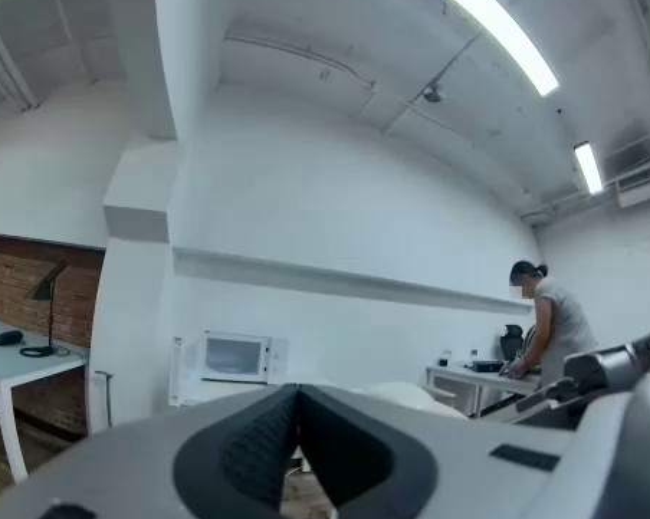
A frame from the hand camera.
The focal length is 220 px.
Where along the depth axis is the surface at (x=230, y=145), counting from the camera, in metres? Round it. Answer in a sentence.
The surface at (x=230, y=145) sits about 1.5 m away.
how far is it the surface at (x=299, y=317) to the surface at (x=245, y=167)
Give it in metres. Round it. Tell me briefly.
Looks like 1.2 m.
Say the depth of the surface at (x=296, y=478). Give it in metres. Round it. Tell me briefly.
About 1.1 m from the camera.
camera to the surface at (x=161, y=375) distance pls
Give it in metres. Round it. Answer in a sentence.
The camera is 1.0 m from the surface at (x=161, y=375).
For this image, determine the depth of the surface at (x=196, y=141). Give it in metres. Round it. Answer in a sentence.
The camera is 1.4 m from the surface at (x=196, y=141).
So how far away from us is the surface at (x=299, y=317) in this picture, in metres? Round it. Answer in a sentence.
It's roughly 1.5 m from the lens.
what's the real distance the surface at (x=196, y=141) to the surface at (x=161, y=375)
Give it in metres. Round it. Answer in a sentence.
That's roughly 1.6 m.
